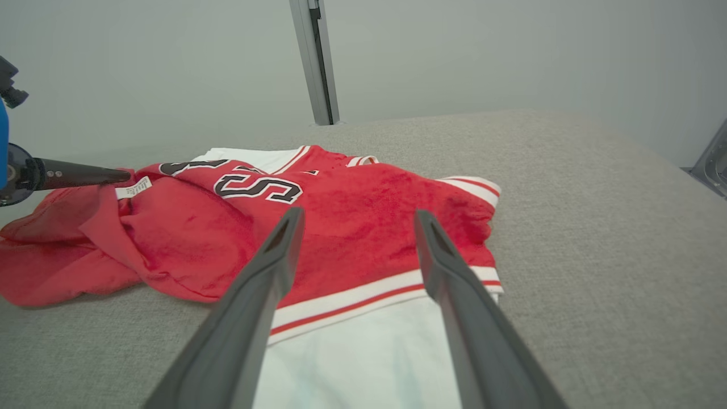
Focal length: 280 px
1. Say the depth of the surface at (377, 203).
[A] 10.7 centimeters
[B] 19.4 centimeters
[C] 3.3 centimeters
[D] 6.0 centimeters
B
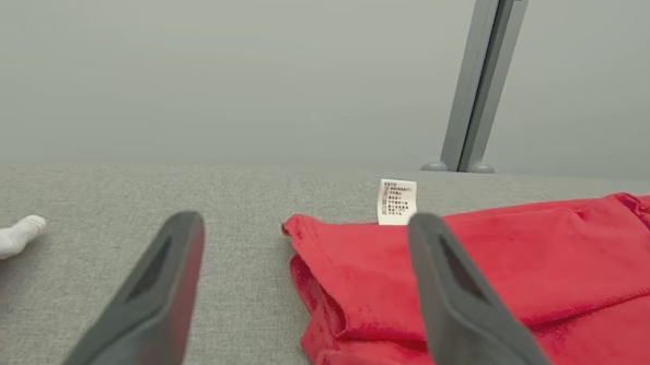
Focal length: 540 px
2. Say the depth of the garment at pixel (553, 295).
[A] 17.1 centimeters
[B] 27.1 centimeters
B
